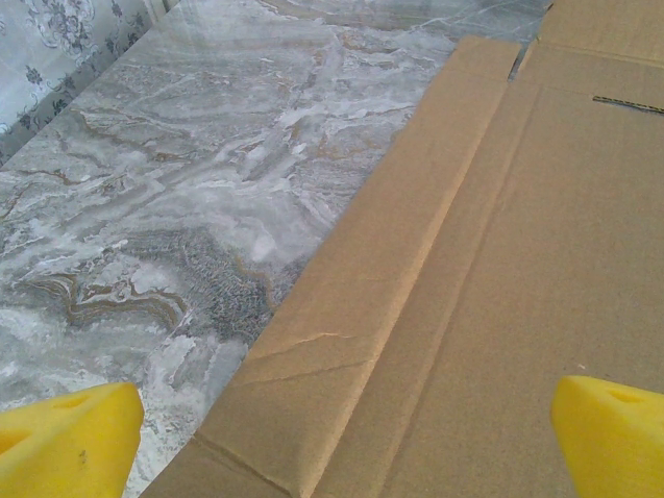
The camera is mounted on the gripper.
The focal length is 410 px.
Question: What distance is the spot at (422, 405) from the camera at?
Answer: Approximately 5.8 inches.

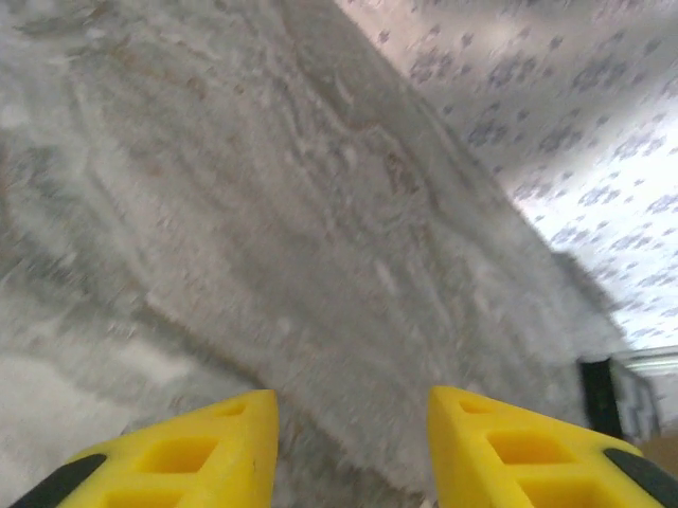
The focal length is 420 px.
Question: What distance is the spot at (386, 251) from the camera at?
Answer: Approximately 14.2 inches.

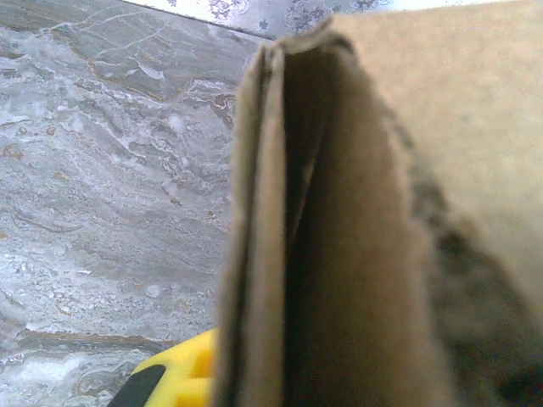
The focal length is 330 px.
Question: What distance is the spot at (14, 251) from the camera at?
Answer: Approximately 9.7 inches.

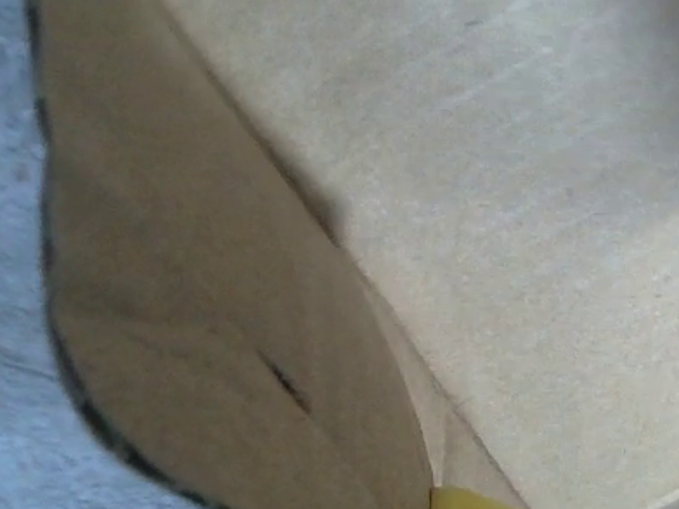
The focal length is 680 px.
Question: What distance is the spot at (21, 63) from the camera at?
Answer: Approximately 13.1 inches.

